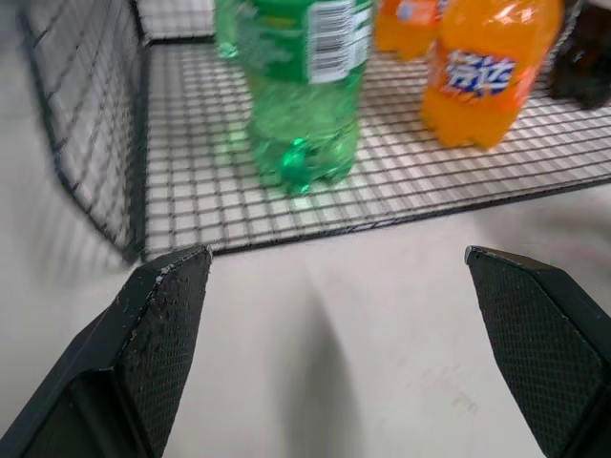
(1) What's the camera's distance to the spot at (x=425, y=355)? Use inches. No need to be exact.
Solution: The camera is separated from the spot at (x=425, y=355) by 6 in.
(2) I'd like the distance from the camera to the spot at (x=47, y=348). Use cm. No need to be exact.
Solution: Looking through the camera, the spot at (x=47, y=348) is about 14 cm away.
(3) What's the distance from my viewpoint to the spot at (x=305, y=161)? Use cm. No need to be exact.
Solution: From where the picture was taken, the spot at (x=305, y=161) is about 20 cm away.
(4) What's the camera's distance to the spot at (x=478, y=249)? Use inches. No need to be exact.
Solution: The distance from the camera to the spot at (x=478, y=249) is 4 in.
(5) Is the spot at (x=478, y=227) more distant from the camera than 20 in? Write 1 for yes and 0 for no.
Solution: 0
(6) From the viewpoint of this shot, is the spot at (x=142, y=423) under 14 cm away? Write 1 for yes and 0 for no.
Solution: 1
